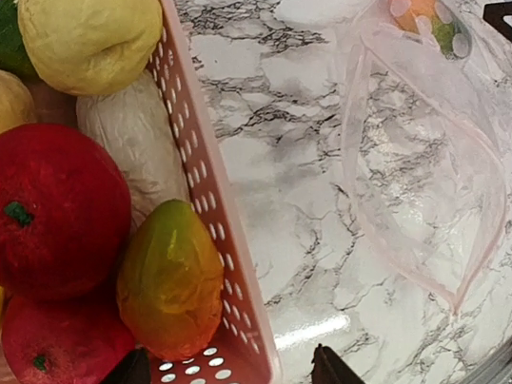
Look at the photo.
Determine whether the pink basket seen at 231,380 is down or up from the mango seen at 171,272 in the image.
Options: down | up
down
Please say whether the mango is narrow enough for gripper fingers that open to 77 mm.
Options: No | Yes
Yes
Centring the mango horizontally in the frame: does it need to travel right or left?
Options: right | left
right
